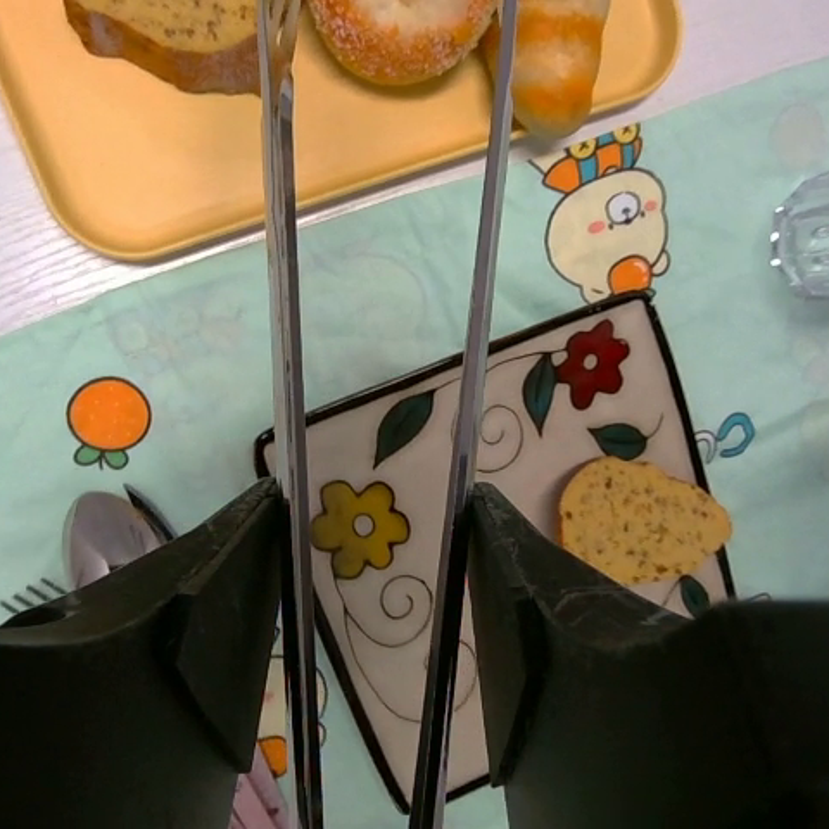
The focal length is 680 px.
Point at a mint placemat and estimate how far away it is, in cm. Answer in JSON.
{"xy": [824, 401], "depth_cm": 38.8}
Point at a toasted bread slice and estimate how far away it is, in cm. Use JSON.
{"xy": [638, 522], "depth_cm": 33.4}
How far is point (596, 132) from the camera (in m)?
0.34
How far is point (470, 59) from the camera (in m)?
0.32
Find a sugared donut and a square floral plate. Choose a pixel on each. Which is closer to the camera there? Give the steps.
Sugared donut: at (387, 42), depth ≈ 27.6 cm
Square floral plate: at (582, 387), depth ≈ 34.3 cm
Depths: 27.6 < 34.3
Closer to the camera: sugared donut
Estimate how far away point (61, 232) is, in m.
0.29
